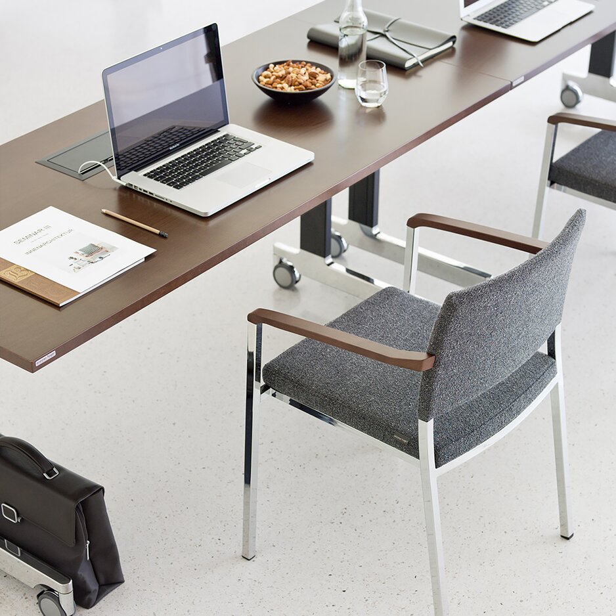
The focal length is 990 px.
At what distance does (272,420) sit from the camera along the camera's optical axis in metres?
2.63

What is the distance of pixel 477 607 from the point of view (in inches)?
83.2

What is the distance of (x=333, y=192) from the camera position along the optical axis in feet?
7.02

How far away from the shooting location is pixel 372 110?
2457mm

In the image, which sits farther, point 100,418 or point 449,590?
point 100,418

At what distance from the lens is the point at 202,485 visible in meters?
2.43

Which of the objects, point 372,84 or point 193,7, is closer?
point 372,84

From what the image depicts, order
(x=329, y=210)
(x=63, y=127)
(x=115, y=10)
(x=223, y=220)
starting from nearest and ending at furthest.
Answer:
1. (x=223, y=220)
2. (x=63, y=127)
3. (x=329, y=210)
4. (x=115, y=10)

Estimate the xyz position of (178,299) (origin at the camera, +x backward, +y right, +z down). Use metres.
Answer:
(-3.10, -0.41, -0.03)

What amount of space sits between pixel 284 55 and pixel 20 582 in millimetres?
1530

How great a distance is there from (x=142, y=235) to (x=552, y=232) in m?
1.84

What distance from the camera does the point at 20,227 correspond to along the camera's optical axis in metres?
1.99

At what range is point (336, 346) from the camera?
1.86 metres

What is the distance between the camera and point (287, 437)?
8.46 ft

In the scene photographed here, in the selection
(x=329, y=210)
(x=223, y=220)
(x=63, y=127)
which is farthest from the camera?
(x=329, y=210)

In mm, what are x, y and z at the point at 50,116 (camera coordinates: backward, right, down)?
(-4203, -1092, -813)

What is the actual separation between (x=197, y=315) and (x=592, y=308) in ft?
3.97

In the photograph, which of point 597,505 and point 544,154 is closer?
point 597,505

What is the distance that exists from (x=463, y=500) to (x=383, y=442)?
0.56 m

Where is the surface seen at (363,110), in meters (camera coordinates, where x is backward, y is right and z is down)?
(-2.46, 0.14, -0.49)

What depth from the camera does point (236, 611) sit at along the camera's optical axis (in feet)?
6.92

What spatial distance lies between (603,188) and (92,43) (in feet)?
9.96

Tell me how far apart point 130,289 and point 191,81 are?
607 mm
